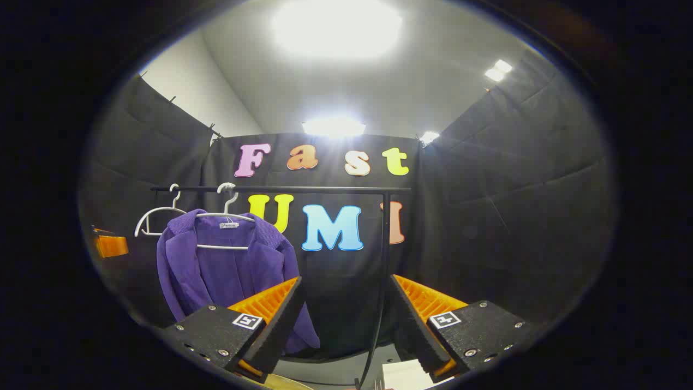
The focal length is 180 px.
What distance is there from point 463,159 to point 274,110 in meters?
2.826

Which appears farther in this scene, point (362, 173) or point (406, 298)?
point (362, 173)

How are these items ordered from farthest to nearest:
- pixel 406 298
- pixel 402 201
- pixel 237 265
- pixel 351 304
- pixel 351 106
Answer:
pixel 351 106 > pixel 402 201 > pixel 351 304 > pixel 237 265 > pixel 406 298

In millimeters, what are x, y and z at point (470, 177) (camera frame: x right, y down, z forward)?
(647, -112, 740)

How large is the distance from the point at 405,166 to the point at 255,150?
1.175 metres

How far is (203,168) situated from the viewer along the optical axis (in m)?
1.079

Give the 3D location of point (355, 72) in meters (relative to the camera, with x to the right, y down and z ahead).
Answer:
(0.111, -1.816, 1.734)

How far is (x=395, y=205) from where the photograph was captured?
1.078m

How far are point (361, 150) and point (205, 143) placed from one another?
54.93 inches

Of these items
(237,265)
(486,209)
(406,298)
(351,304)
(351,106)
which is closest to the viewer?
(406,298)

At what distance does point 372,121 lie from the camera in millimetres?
2814

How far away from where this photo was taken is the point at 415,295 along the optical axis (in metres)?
0.102

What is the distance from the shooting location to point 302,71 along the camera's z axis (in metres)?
1.664

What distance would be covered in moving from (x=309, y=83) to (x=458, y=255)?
8.747ft

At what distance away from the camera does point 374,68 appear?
64.93 inches

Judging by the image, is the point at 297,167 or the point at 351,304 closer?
the point at 351,304

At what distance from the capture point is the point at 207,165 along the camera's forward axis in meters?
1.096

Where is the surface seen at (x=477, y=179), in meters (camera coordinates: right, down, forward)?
(0.652, -0.095, 0.686)

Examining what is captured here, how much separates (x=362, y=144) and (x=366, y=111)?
171.5cm

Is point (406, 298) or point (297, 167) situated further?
point (297, 167)

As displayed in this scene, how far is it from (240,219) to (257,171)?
0.889m

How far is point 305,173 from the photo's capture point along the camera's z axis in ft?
3.781

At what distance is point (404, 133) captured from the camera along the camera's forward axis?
3085 millimetres
